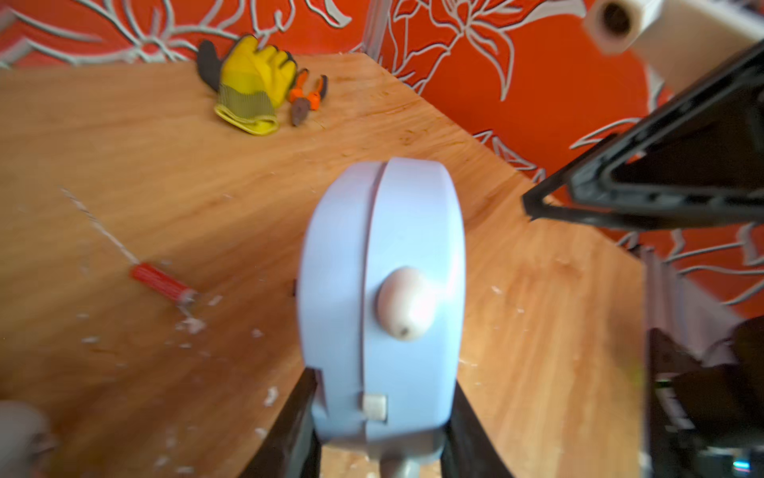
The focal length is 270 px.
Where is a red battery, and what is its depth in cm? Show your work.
Position in the image: (173, 289)
Edges: (134, 267), (192, 301)
Size in the image = √((192 - 134)² + (301 - 267)²) = 67 px
Physical size ≈ 5.0 cm
Distance from the camera = focal length × physical size / size in the image = 270 × 5.0 / 67 = 20.1 cm
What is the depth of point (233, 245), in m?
0.248
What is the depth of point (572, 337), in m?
0.310
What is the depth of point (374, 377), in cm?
6.4
